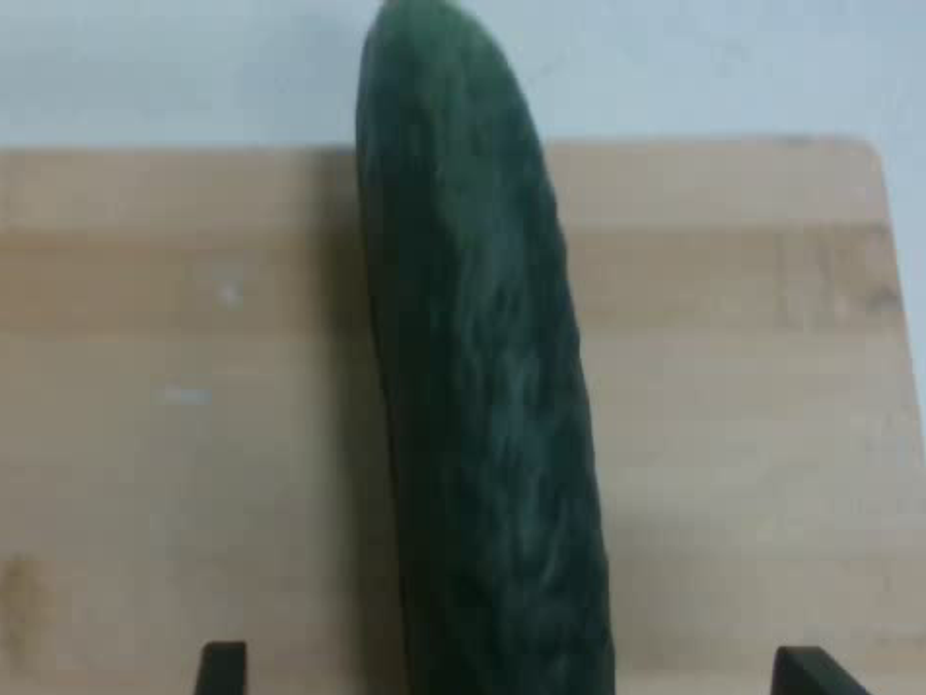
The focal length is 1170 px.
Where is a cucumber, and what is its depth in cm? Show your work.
Location: (471, 306)
Endpoints: (392, 442), (587, 422)
Size in the image = √((587 − 392)² + (442 − 422)²) = 196 px
Physical size ≈ 3.4 cm
Depth = focal length × physical size ÷ size in the image = 1170 × 3.4 ÷ 196 = 20.3 cm
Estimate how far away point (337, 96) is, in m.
0.273
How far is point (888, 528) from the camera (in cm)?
23.7
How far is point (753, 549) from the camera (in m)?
0.236
